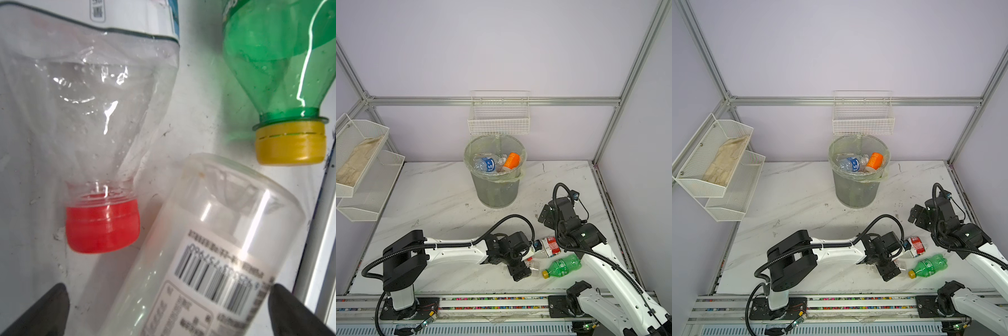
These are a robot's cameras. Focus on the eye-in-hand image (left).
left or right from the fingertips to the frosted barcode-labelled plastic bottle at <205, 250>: Right.
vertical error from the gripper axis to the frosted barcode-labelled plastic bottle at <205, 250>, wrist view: Up: 32mm.
